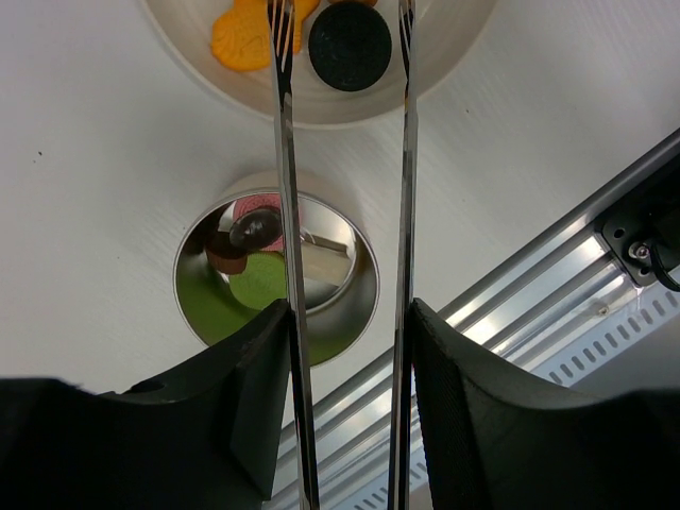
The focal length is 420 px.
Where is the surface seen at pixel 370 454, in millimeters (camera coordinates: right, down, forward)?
(22, 179, 372)

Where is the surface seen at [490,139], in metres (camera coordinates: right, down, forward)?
(0.095, -0.076, 0.270)

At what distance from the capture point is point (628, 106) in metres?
0.27

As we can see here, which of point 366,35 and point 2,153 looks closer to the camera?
point 366,35

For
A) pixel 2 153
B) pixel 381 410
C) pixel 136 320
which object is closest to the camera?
pixel 2 153

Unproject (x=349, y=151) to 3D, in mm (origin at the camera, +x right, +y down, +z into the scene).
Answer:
(2, -67, 269)

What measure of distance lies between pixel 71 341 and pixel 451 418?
1.074 feet

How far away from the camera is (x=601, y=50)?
252 mm

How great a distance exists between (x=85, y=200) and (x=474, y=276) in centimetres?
27.6

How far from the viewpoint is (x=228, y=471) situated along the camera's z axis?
0.249 feet

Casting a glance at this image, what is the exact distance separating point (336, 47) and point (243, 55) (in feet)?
0.17

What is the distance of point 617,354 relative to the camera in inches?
13.45

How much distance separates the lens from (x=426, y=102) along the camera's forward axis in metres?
0.26

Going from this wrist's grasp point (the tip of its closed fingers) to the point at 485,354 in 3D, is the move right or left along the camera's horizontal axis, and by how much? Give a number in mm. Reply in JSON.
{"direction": "right", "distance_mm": 31}

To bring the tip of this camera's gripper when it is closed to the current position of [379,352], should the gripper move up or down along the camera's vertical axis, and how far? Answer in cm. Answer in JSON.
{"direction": "down", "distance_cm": 5.8}

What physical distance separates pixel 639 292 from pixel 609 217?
7.8cm

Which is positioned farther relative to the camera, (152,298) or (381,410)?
(381,410)

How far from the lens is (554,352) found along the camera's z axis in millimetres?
337

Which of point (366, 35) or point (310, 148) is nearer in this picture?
point (366, 35)

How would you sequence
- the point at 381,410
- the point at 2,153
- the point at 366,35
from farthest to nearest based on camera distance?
the point at 381,410
the point at 2,153
the point at 366,35

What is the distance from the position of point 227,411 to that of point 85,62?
0.25 metres

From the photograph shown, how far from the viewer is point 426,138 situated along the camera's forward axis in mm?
268

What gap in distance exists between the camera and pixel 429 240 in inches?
11.65

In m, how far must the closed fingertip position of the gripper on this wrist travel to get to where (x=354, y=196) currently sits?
0.14

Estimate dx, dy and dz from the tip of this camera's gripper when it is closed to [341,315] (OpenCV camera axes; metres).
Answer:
(-0.004, 0.021, 0.131)

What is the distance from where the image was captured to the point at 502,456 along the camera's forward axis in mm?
57

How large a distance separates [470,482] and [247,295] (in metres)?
0.24
